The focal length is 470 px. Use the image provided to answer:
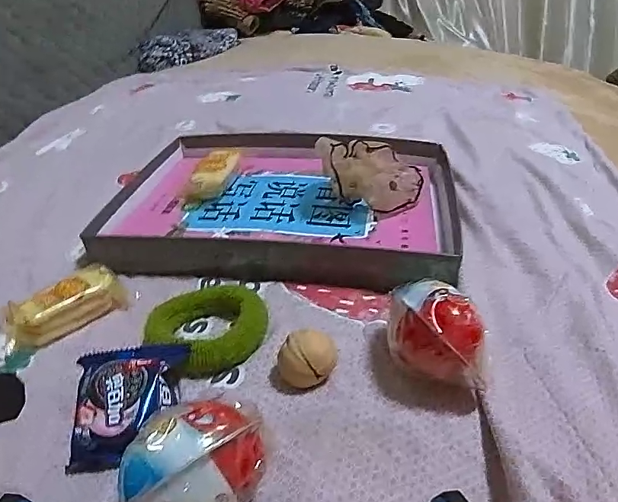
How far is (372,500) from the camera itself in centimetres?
18.3

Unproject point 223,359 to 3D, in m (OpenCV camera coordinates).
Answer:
(-0.048, 0.061, 0.256)

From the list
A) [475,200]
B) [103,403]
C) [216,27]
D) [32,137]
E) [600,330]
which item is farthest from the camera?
[216,27]

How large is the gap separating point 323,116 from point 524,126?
305mm

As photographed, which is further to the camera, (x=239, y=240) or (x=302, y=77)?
(x=302, y=77)

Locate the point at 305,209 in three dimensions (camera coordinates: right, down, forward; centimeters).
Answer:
(-0.2, -3.8, 42.9)

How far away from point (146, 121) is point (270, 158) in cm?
27.3

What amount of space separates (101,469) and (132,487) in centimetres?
6.4

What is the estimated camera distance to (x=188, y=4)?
1613 millimetres

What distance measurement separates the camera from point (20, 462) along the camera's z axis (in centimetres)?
19.7

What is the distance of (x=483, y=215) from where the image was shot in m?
0.42

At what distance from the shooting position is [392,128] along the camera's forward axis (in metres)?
0.59

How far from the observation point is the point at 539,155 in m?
0.55

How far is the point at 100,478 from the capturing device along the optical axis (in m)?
0.19

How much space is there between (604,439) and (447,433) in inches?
3.70

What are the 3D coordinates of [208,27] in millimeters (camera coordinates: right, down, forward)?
(-361, -935, 1731)

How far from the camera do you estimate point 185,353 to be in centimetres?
24.6

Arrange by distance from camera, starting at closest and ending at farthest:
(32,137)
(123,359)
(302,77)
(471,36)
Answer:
(123,359) → (32,137) → (302,77) → (471,36)

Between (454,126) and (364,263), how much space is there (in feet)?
1.19

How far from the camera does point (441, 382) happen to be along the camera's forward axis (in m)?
0.24

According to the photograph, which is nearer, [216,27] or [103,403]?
[103,403]

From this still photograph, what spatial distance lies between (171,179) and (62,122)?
1.310 ft
